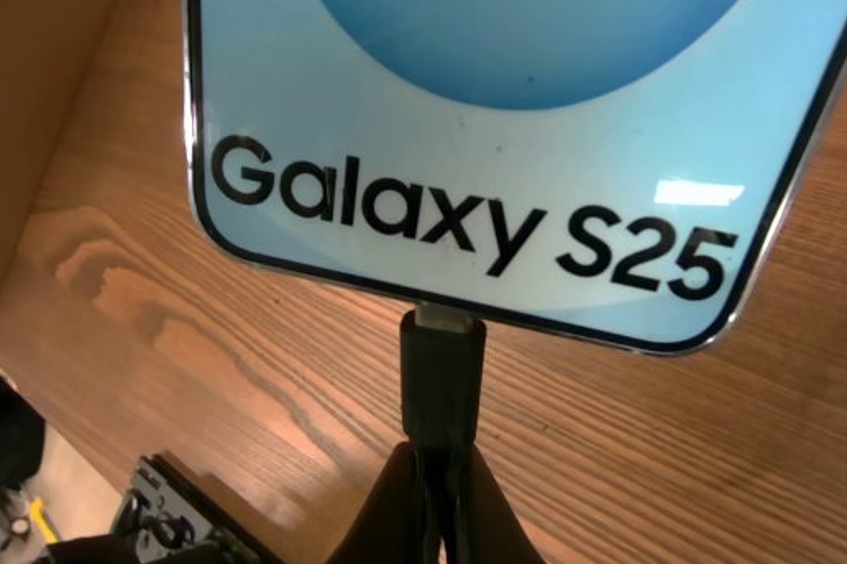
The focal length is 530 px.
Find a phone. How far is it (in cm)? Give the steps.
Location: (499, 148)
Edges: (189, 166), (801, 166)
Size in pixels = 801 - 189 = 612 px
Actual size ≈ 7.3 cm
Depth = focal length × actual size / size in pixels = 530 × 7.3 / 612 = 6.3 cm
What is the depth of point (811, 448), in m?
0.283
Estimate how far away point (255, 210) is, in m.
0.071
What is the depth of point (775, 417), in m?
0.293
